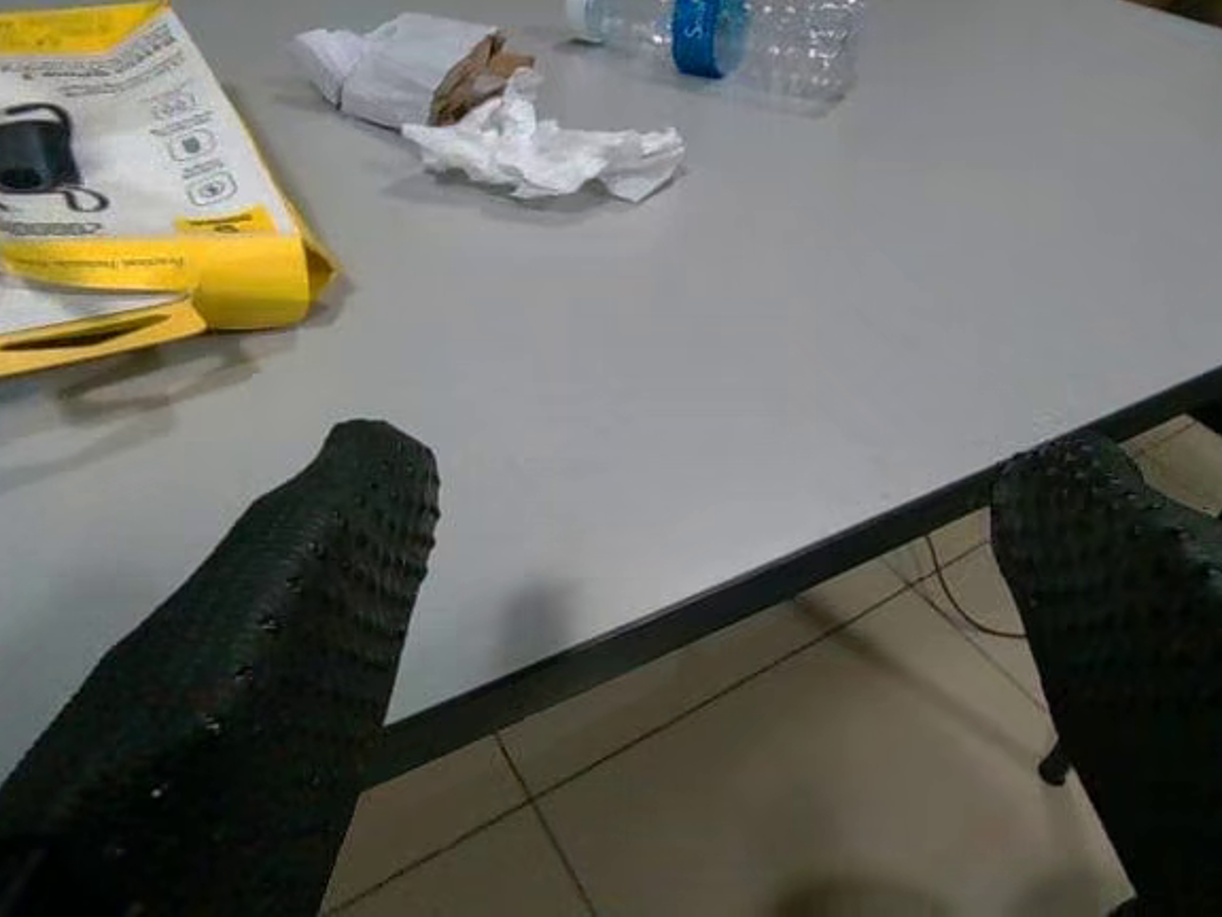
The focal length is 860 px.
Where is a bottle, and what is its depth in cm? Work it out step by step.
Position in the image: (775, 35)
Endpoints: (569, 23), (853, 41)
Size in the image = √((853 - 569)² + (41 - 23)²) = 285 px
Physical size ≈ 14.8 cm
Distance from the camera = focal length · physical size / size in the image = 860 · 14.8 / 285 = 44.7 cm
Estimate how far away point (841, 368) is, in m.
0.248
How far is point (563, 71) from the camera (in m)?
0.432
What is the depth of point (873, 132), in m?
0.396
